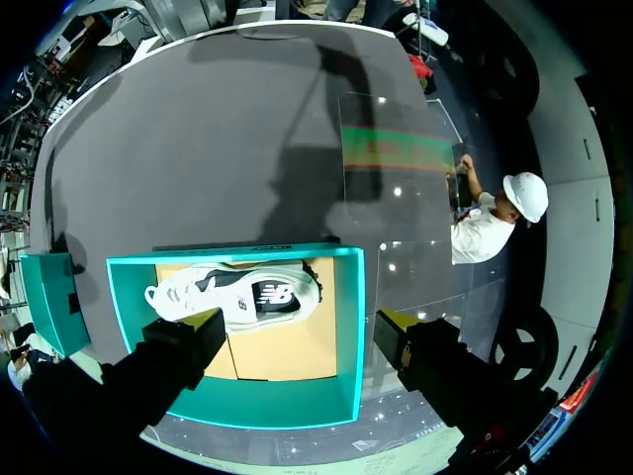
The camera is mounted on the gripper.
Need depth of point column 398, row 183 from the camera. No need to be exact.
The camera is 387 millimeters from point column 398, row 183.
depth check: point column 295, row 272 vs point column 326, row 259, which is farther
Looks like point column 326, row 259.
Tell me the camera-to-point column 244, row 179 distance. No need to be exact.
Depth: 358 millimeters.
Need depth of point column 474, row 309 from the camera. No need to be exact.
It's about 1331 millimeters away.
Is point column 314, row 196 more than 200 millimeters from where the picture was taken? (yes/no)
Yes.
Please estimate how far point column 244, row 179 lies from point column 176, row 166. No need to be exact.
155 millimeters
